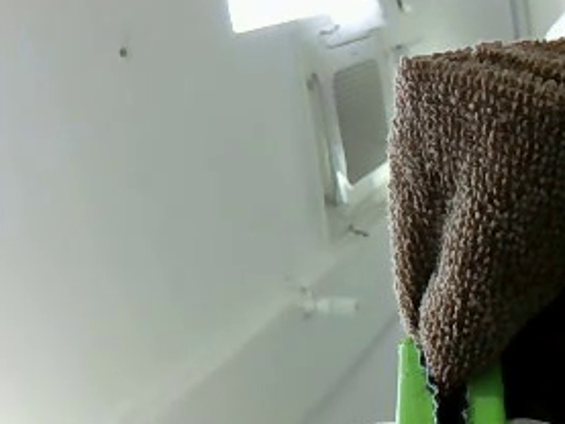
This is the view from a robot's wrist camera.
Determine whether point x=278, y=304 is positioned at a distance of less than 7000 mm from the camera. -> Yes
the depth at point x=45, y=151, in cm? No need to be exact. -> About 186 cm
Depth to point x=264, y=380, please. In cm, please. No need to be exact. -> About 261 cm
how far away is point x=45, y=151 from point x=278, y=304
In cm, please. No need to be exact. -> About 117 cm
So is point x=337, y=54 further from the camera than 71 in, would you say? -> Yes
